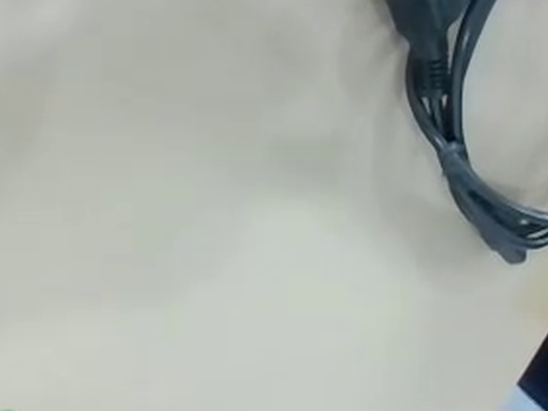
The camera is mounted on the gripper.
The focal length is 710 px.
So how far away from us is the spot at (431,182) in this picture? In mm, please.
316 millimeters.

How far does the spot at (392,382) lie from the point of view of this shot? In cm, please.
34.2 centimeters.

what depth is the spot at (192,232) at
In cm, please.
30.7 centimeters.

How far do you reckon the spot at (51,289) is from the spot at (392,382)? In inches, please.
6.7 inches.

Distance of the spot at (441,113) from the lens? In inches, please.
11.6 inches.

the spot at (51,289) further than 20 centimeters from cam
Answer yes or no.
Yes.

